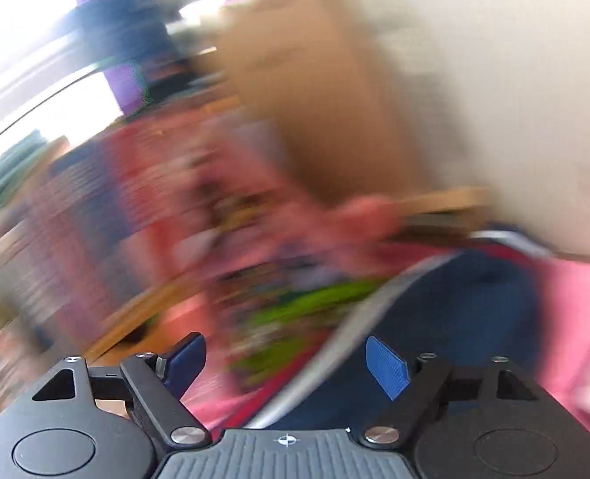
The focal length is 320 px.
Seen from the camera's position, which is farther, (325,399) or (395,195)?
(395,195)

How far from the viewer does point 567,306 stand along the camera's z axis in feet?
0.545

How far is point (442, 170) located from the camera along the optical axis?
0.273 metres

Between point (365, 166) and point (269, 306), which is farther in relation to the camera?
point (365, 166)

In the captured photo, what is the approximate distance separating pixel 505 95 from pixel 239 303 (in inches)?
10.48

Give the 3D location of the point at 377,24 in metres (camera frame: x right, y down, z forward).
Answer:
(0.071, -0.183, 0.232)

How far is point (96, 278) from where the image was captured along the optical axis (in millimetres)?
372

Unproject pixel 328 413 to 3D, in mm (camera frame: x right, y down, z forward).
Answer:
(22, 113, 195)

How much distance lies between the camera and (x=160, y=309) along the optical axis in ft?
1.227

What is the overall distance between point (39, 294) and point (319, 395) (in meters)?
0.352

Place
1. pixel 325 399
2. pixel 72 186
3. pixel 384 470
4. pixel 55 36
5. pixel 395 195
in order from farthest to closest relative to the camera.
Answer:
pixel 55 36 > pixel 72 186 > pixel 395 195 > pixel 325 399 > pixel 384 470

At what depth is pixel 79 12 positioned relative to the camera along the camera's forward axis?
42.0cm

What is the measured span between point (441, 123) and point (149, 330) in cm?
38.4

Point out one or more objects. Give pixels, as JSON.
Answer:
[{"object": "pink cloth", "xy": [588, 301]}]

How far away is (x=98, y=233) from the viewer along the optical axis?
37.4 centimetres

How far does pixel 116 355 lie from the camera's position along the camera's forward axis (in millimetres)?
340

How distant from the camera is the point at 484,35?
184mm

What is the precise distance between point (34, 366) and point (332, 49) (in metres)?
0.495
